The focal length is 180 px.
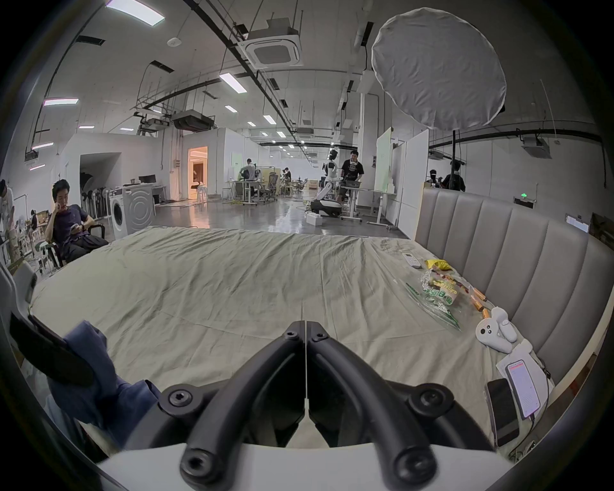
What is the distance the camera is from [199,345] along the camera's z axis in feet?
0.94

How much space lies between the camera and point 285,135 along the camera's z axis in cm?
686.4

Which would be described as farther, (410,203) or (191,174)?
(191,174)

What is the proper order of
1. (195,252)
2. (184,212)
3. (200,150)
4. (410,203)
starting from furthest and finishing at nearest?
(200,150)
(184,212)
(410,203)
(195,252)

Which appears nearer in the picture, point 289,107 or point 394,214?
point 394,214

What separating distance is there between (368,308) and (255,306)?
292 millimetres

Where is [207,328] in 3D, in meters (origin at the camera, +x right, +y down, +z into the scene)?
(-0.220, 0.183, 0.335)

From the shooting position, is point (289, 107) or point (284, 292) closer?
point (284, 292)

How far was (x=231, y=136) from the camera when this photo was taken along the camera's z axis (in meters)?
6.17

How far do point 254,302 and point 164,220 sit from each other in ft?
15.19

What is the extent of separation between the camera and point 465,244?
57.4cm

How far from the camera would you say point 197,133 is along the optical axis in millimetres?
5680

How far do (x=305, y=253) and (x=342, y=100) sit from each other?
7300 mm

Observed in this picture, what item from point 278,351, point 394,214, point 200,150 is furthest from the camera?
point 200,150

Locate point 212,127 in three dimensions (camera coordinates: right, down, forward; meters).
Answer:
(-3.927, -4.868, 5.792)

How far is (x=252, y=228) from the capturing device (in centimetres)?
311.9

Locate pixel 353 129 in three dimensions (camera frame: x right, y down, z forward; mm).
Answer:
(1858, -4721, 6252)

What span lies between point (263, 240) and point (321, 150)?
23.159 ft

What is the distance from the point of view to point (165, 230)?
3.186 feet

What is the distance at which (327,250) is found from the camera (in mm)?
817

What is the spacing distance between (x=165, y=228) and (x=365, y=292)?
51.59 inches

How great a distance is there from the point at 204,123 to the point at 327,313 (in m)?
8.07

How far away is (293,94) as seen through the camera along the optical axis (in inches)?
223.56
